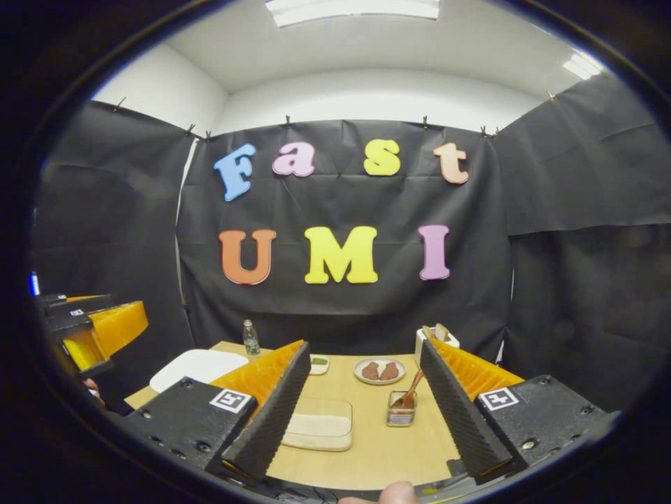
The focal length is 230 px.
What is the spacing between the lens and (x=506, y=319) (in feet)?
2.99

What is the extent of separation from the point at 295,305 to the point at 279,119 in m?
1.28

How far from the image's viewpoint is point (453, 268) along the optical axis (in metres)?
1.03

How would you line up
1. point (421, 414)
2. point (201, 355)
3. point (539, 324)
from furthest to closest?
point (539, 324)
point (201, 355)
point (421, 414)

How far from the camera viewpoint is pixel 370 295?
1.05 m

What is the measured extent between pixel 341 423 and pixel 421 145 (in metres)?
1.50

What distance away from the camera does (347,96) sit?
1.42 meters

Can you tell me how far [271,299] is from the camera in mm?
1077

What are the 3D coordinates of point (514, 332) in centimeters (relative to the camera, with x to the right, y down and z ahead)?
(91.9, 47.8, 82.4)

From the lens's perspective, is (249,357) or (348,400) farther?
(249,357)

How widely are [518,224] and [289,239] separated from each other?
1.19m

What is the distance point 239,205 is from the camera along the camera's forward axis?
112.4 centimetres

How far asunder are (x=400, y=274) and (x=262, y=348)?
846mm

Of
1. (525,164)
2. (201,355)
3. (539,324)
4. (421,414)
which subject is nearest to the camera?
(421,414)

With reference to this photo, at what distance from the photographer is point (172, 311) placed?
0.95m

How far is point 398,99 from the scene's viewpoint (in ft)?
4.49

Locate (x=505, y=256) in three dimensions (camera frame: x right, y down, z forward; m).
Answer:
(0.908, 0.024, 0.959)

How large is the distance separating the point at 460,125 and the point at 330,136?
97.3cm

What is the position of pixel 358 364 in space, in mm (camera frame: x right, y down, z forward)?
(80, 510, 798)

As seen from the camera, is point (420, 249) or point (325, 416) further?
point (420, 249)

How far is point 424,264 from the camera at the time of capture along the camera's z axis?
3.393ft

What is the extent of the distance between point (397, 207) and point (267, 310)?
34.80 inches

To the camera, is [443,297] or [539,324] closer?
[539,324]
